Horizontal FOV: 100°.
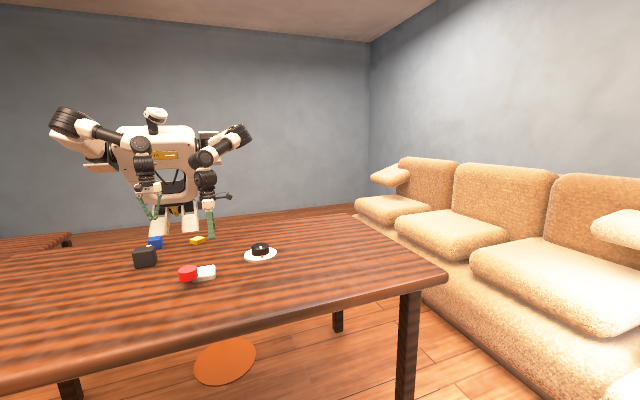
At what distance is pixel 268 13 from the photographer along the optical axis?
3.48m

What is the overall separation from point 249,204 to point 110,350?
13.004 ft

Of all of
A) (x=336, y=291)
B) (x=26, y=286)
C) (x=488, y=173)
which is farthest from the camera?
(x=488, y=173)

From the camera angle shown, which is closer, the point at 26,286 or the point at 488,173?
the point at 26,286

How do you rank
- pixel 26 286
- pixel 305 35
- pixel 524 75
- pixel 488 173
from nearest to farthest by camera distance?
pixel 26 286 < pixel 488 173 < pixel 524 75 < pixel 305 35

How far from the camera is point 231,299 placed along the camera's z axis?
0.81m

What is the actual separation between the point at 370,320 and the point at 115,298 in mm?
1524

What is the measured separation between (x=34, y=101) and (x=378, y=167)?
4.83 meters

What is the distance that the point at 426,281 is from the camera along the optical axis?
904mm

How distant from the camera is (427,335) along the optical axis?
67.64 inches

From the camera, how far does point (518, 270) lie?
55.58 inches

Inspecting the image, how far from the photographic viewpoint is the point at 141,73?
143.59 inches

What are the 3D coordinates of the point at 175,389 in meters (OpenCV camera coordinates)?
(-0.741, 0.971, 1.386)

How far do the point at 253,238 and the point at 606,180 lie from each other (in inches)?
74.83

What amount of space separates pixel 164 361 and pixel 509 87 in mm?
3478

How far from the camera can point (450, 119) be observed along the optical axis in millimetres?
3217

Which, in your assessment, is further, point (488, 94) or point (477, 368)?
point (488, 94)

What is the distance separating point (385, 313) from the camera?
193.9 cm

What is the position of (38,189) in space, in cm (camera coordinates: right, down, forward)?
(-367.5, -13.7, 352.9)

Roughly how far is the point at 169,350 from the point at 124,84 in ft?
13.69

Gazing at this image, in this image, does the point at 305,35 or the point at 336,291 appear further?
the point at 305,35

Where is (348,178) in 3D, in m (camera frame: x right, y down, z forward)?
(0.532, -0.401, 5.047)

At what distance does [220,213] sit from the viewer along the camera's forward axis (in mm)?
4383
